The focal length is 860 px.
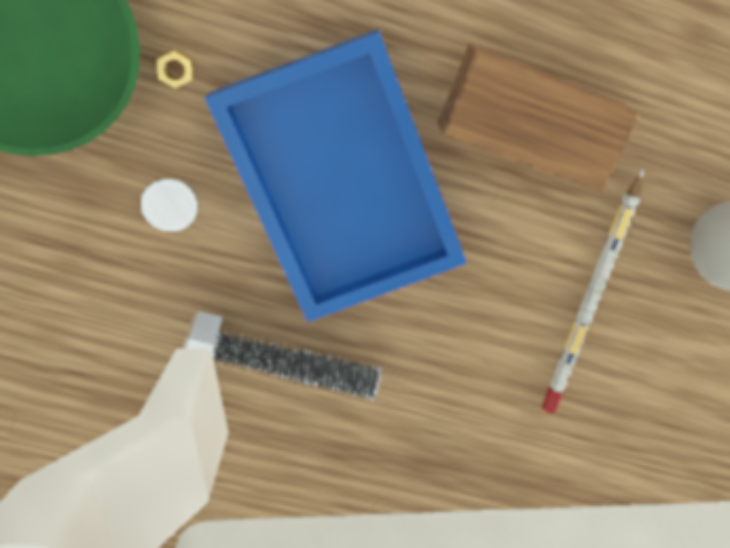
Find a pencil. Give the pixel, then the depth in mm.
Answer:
(593,295), 387 mm

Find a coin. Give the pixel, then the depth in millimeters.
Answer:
(170, 204), 373 millimeters

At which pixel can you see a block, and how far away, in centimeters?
(536, 119), 33.6 centimeters

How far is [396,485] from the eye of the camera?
433mm

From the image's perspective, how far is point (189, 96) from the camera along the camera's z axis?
356 millimetres

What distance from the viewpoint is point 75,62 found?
34.7cm

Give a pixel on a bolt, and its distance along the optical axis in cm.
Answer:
[282,360], 38.6 cm

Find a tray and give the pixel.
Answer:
(337, 174)

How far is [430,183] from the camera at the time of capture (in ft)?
1.177

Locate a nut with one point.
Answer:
(172, 79)

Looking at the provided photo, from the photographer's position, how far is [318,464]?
16.84 inches

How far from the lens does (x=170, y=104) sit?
14.09 inches

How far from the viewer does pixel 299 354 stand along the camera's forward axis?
389mm
